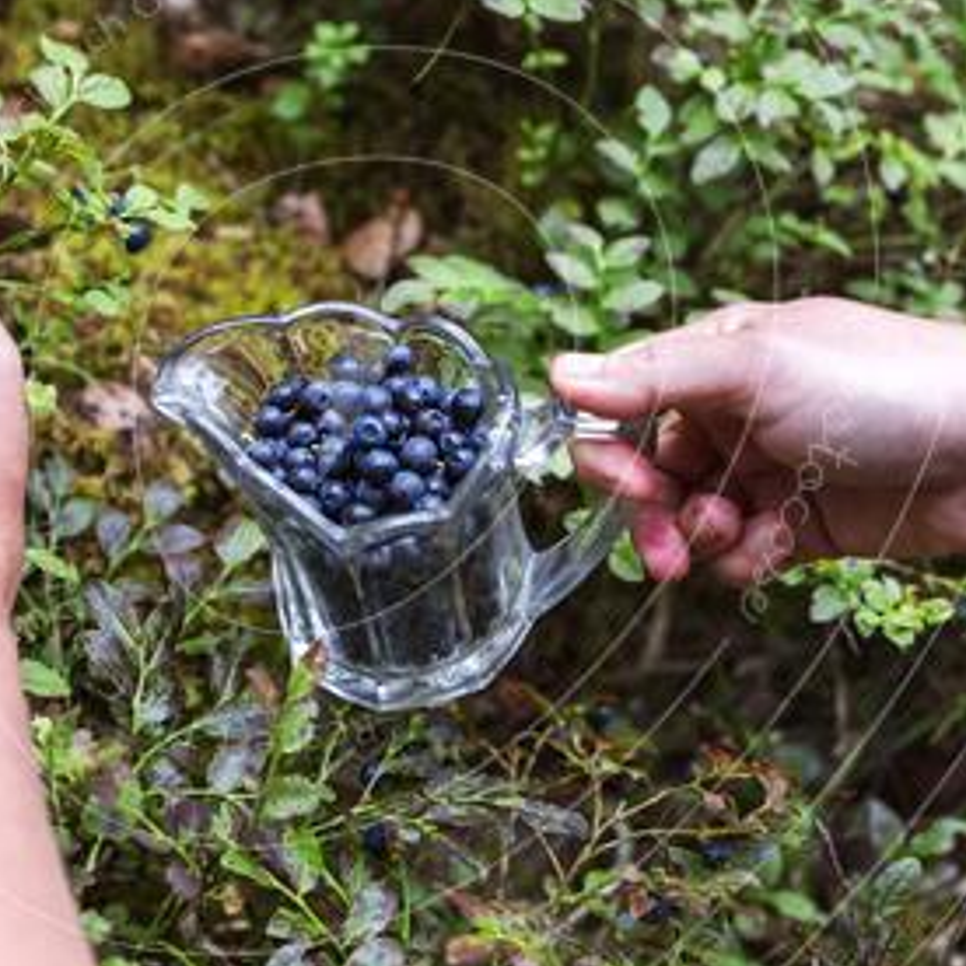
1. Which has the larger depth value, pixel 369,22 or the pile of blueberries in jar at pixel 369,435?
Pixel 369,22.
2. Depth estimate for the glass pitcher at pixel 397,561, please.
83.3 centimetres.
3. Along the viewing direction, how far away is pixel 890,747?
96.9 centimetres.
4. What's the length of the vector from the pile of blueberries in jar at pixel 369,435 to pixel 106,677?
9.3 centimetres.
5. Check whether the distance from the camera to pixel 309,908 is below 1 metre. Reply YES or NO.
YES.
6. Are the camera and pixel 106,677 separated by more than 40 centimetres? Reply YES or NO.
YES.
